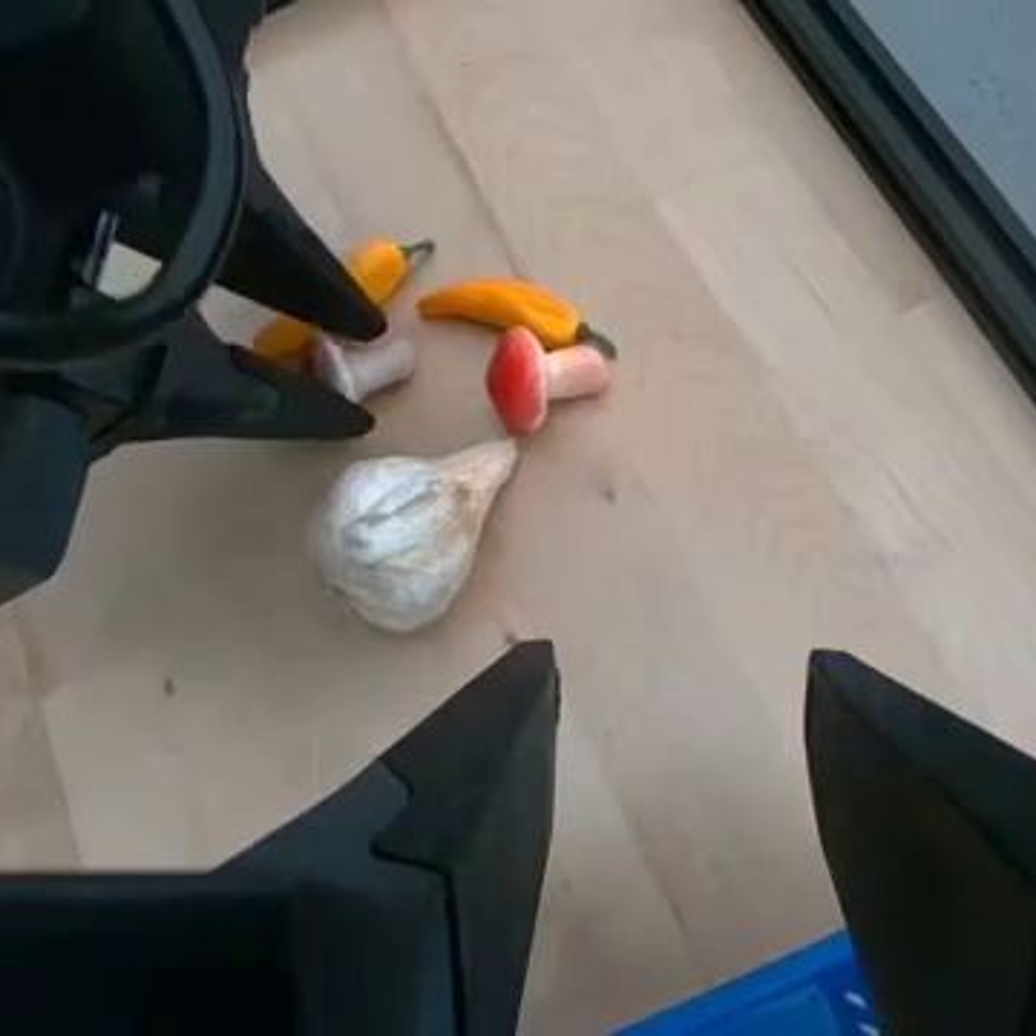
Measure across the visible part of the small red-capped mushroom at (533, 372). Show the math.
Physical size ≈ 3.2 cm
Edges: (489, 399), (581, 345)
Size in pixels = sqrt((581 - 489)^2 + (399 - 345)^2) = 107 px
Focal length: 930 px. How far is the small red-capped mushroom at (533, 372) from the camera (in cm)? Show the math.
Distance = focal length * physical size / size in pixels = 930 * 3.2 / 107 = 27.8 cm
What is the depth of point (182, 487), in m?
0.288
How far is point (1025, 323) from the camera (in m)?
0.260
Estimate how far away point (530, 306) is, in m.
0.282
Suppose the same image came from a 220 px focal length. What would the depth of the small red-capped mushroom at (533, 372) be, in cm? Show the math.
Distance = focal length * physical size / size in pixels = 220 * 3.2 / 107 = 6.6 cm
